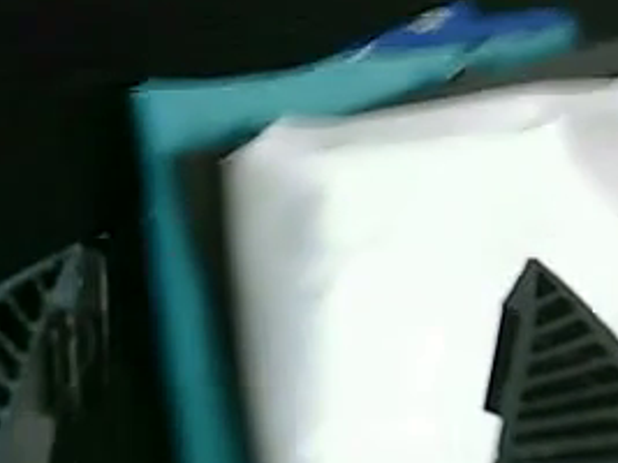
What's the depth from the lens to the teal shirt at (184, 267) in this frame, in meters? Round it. The camera is 0.36 meters from the teal shirt at (184, 267).
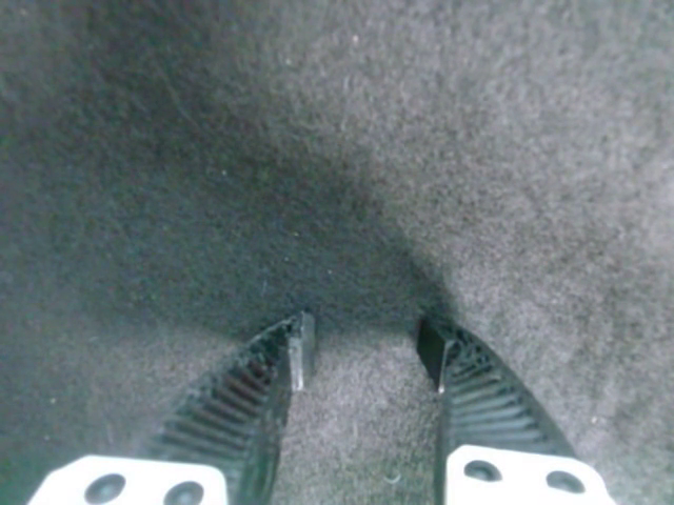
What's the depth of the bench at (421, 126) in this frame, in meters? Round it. The camera is 0.12 meters from the bench at (421, 126).
